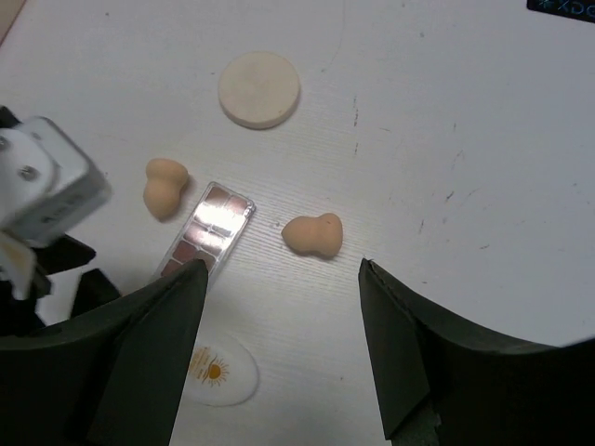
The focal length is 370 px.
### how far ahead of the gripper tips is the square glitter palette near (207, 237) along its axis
It's 13.8 cm.

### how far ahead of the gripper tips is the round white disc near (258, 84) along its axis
It's 28.4 cm.

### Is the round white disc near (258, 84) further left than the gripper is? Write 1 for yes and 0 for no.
1

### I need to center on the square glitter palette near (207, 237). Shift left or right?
The answer is left.

